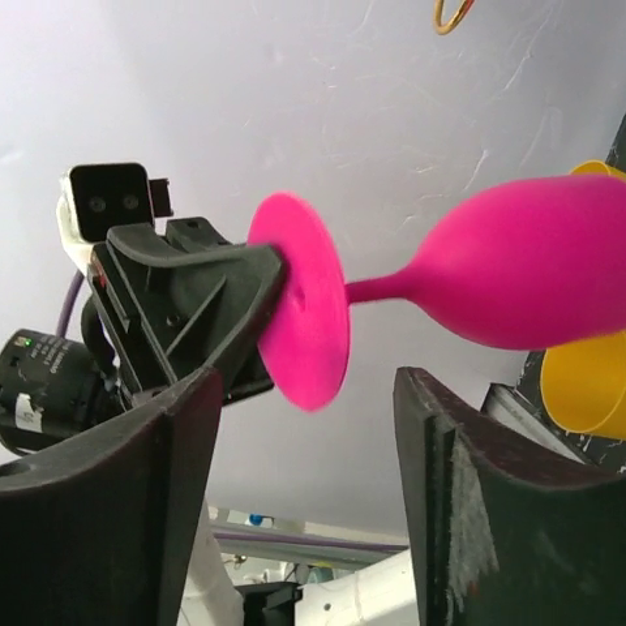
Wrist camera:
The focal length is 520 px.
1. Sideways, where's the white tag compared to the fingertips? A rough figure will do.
6 inches to the left
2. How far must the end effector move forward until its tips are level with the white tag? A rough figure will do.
Approximately 2 inches
